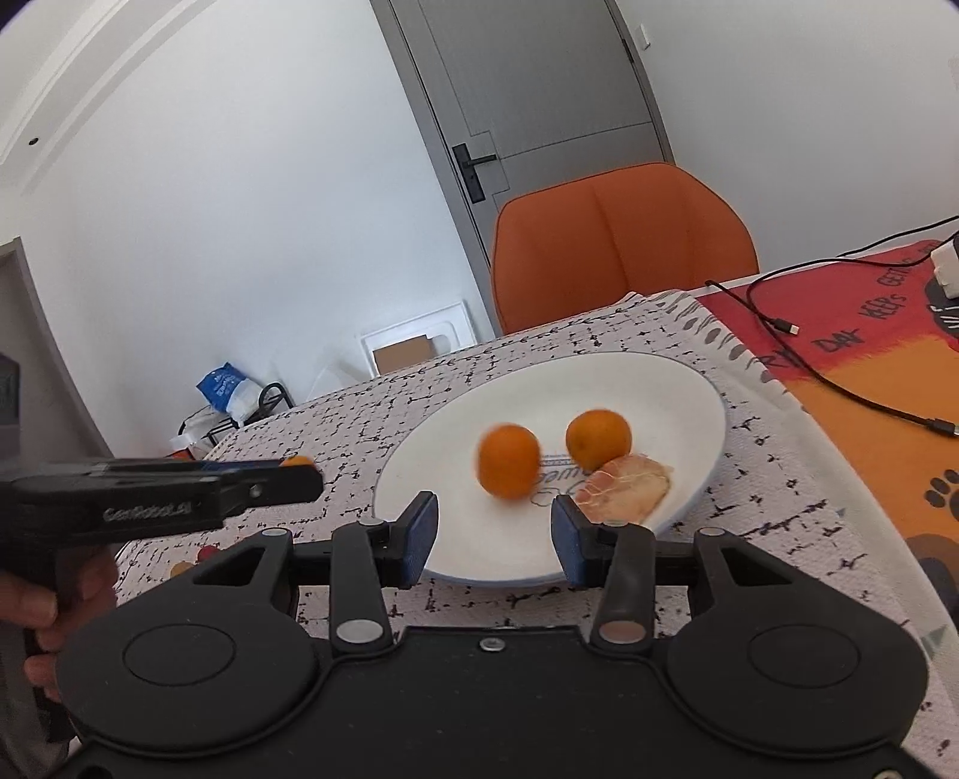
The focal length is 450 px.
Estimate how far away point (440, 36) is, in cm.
127.7
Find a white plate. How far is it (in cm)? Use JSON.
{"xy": [491, 542], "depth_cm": 23.5}
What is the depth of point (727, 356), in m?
0.306
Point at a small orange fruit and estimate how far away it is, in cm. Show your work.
Position in the image: (507, 455)
Endpoints: (507, 424), (507, 499)
Span in pixels = 499 - 424 = 75 px
Physical span: about 4.4 cm
Depth = focal length * physical span / span in pixels = 450 * 4.4 / 75 = 26.4 cm
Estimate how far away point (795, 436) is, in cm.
21.1
